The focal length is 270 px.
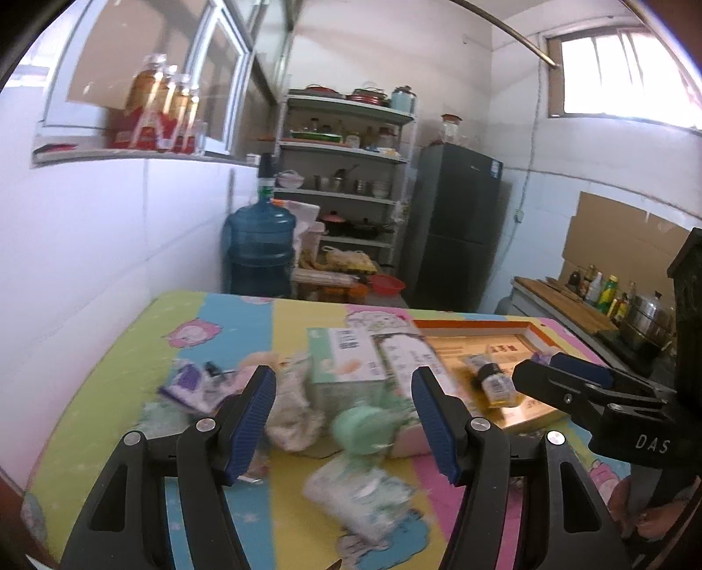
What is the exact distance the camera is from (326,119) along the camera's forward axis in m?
1.914

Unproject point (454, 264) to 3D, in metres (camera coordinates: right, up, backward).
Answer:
(0.881, 0.290, -2.073)

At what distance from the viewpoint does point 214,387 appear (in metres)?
0.209

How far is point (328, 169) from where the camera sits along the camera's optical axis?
2.093 meters

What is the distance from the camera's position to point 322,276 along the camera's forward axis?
43.57 inches

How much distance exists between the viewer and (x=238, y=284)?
102.6 cm

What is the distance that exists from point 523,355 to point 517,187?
2.046 meters

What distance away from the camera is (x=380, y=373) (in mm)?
238

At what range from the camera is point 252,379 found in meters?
0.103

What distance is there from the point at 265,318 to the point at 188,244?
37.0 centimetres

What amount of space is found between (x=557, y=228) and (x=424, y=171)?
115.8cm

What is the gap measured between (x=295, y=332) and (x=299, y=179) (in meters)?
1.767

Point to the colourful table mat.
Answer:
(110,373)

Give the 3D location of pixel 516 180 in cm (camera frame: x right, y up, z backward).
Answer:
(143.1, 100.5, -178.8)

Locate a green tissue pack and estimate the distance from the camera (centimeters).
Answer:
(364, 496), 16.1 centimeters

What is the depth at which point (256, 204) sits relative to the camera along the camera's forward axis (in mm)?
946

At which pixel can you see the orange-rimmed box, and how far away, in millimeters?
(483, 327), 452 millimeters

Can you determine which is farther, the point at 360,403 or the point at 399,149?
the point at 399,149

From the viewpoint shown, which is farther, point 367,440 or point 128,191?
point 128,191
